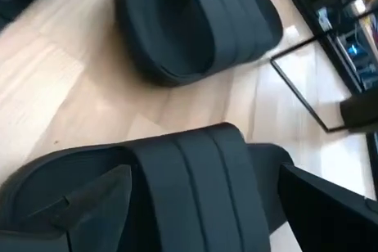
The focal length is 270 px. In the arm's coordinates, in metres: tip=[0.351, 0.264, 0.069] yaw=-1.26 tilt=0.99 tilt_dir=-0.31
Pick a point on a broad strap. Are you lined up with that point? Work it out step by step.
Broad strap: pixel (198, 190)
Spot straight below the gripper: (159, 184)
Gap right in the picture ≈ 0.023 m
Gap up in the picture ≈ -0.001 m
Picture right, in the arm's axes = (cos(yaw), sin(yaw)) = (cos(-1.26), sin(-1.26)) = (0.306, -0.952)
Picture up, in the arm's axes = (-sin(yaw), cos(yaw)) = (0.952, 0.306)
Move = gap right × picture right + gap up × picture up = 0.023 × (0.306, -0.952) + (-0.001) × (0.952, 0.306) = (0.006, -0.022) m
Target = tip + move = (0.351, 0.264) + (0.006, -0.022) = (0.357, 0.242) m
Length of the move = √(0.006² + (-0.022)²) = 0.023 m
Lined up (within 0.02 m)? 0.023 ≥ 0.02, so no
